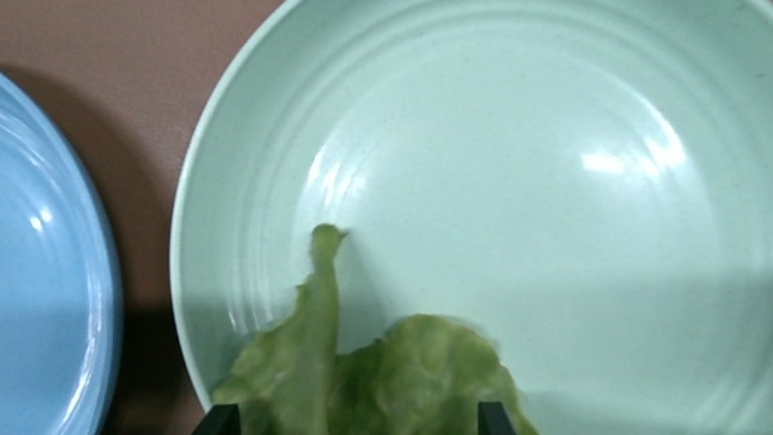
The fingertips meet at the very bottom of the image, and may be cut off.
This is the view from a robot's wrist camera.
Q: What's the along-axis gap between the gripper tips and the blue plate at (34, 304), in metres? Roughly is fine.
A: 0.05 metres
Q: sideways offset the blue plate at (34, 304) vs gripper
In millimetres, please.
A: left by 131 millimetres
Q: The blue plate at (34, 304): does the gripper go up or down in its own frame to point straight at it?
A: up
